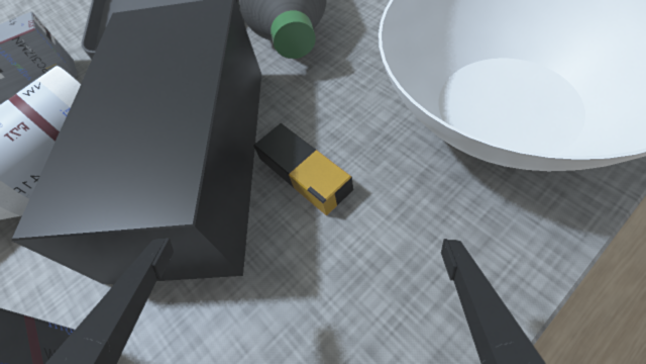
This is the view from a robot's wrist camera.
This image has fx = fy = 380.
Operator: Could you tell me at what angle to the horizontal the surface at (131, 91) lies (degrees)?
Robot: 0
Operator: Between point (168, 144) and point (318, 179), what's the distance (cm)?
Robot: 8.4
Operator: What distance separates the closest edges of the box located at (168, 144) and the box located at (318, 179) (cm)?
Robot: 0.4
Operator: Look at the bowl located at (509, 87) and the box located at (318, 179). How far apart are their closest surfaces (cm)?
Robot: 4.9
